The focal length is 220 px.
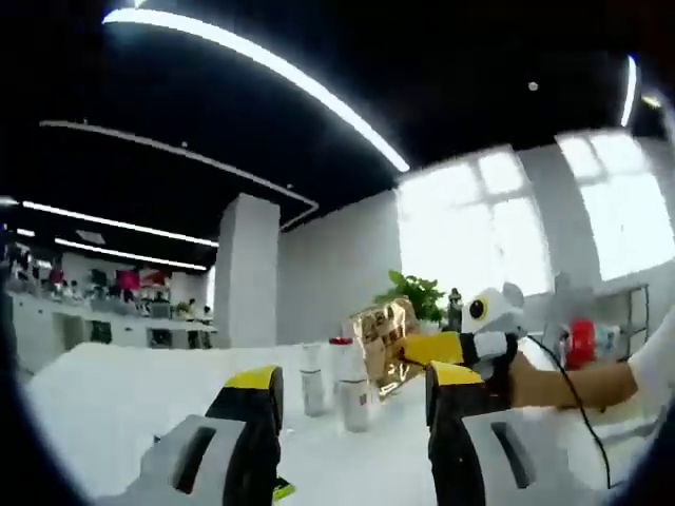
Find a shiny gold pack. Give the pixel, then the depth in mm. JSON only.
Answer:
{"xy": [378, 328], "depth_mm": 169}

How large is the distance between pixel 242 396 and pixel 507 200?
8.640ft

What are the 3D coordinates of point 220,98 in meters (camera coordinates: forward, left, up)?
(1.384, 1.194, 1.563)

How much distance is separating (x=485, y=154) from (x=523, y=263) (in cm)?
135.9

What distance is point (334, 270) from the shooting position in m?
3.148

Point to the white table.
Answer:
(115, 396)

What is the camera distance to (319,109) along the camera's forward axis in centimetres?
174.7

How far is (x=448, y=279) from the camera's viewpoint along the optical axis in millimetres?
2193

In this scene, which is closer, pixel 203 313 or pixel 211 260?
pixel 203 313

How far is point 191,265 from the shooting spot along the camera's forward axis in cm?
454.4

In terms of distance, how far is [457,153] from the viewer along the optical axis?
2.306 metres

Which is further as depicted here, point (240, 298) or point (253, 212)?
point (253, 212)

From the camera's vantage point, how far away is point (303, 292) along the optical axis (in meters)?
3.471

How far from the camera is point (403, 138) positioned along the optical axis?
2201mm

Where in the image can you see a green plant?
(412,293)

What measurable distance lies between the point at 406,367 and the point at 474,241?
2327 millimetres

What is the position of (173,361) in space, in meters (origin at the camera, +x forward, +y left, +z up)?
(0.514, 0.575, -0.313)

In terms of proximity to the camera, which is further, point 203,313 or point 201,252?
point 201,252

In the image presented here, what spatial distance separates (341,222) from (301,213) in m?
0.794

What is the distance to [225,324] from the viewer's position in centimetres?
233.4
